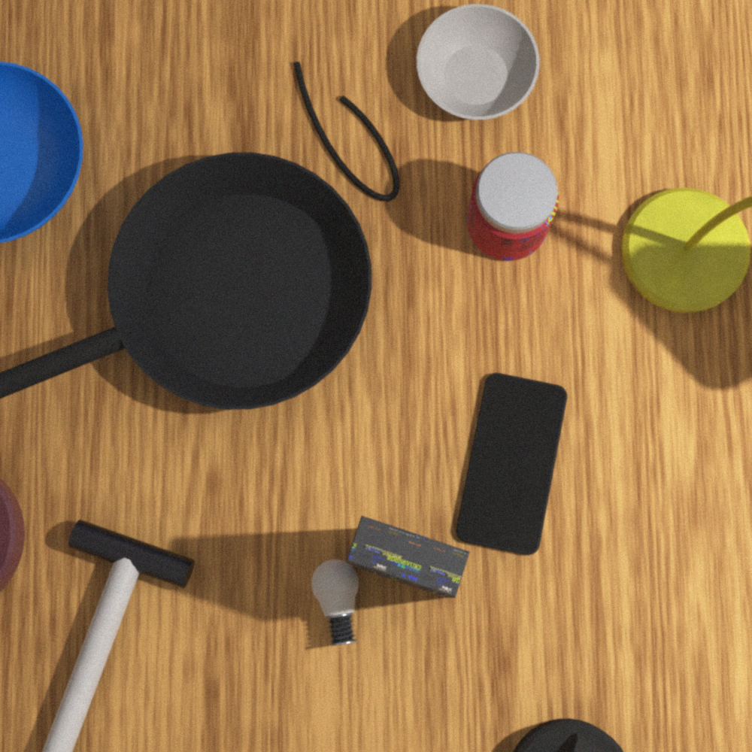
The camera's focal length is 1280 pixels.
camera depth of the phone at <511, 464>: 1.166 m.
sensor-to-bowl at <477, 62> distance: 1.237 m.
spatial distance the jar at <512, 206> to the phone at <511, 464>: 0.233 m.
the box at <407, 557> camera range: 0.987 m.
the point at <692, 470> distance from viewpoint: 1.171 m.
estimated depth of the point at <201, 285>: 1.203 m.
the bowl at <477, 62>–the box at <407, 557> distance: 0.513 m.
